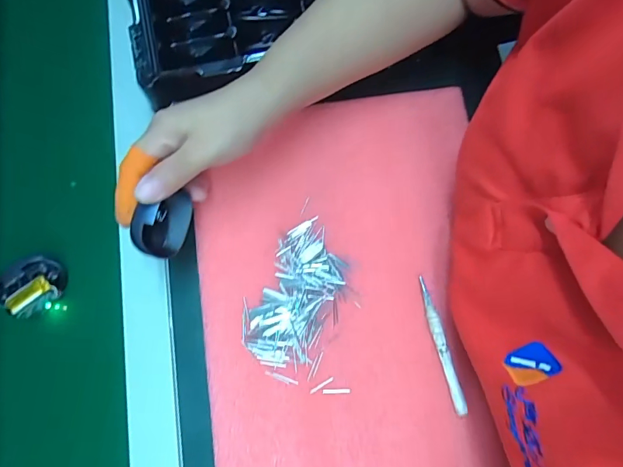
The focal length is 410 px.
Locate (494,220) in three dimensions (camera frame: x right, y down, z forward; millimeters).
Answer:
(120, -9, 268)

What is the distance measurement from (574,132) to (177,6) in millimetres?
386

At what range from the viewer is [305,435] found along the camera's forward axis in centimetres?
32.6

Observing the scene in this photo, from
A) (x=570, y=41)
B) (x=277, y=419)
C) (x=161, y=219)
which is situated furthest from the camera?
(x=277, y=419)

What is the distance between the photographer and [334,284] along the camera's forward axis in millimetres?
351

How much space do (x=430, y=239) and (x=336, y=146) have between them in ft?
0.393

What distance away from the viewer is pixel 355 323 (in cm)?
34.5

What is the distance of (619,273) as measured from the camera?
18.7 cm

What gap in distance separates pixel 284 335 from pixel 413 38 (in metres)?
0.274

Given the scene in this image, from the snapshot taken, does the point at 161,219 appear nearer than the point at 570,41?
No

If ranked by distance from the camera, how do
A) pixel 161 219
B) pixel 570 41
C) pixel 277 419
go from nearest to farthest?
pixel 570 41
pixel 161 219
pixel 277 419

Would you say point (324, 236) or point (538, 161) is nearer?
point (538, 161)

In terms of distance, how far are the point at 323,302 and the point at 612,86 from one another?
241 mm

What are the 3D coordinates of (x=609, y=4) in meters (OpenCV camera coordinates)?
(0.143, -0.109, 0.195)

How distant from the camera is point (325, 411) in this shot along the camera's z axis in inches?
12.97

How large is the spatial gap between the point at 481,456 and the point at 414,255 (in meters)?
0.165

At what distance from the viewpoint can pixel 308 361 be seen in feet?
1.106

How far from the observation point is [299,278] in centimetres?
35.2

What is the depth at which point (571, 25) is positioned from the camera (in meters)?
0.217

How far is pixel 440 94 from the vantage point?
0.391 m

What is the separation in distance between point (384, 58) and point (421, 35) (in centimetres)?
3.7

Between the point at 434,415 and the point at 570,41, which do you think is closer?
the point at 570,41

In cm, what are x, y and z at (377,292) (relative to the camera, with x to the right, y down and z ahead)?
(5.7, 5.1, 35.1)
